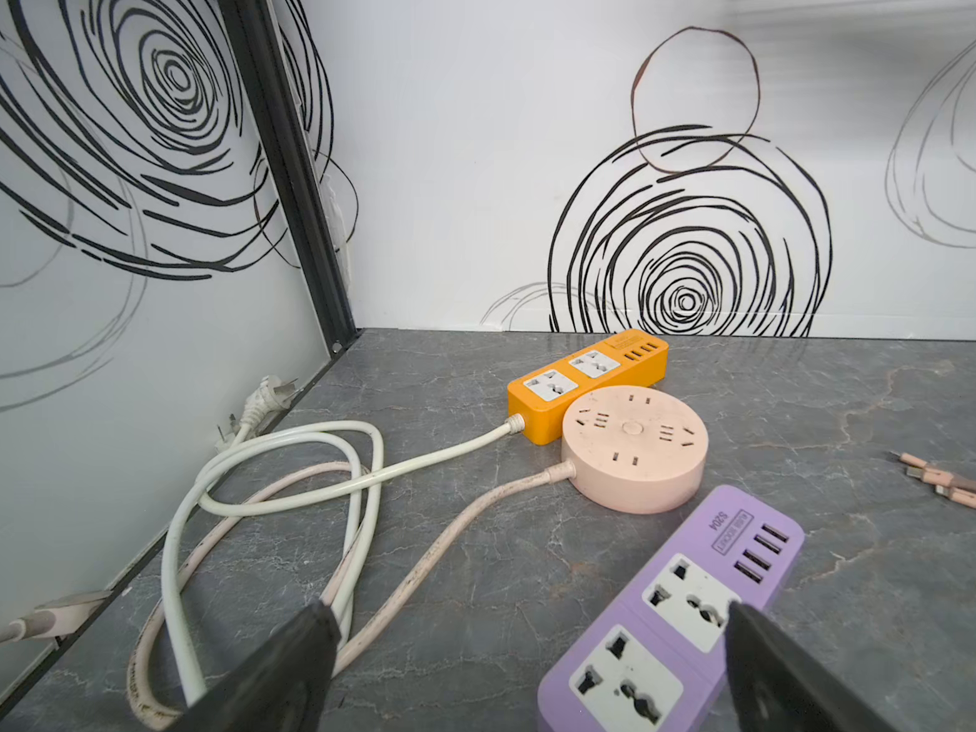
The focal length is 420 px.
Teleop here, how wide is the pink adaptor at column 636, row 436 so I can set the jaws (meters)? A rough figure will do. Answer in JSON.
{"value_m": 0.09}
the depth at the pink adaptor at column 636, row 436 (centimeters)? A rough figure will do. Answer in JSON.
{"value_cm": 29}
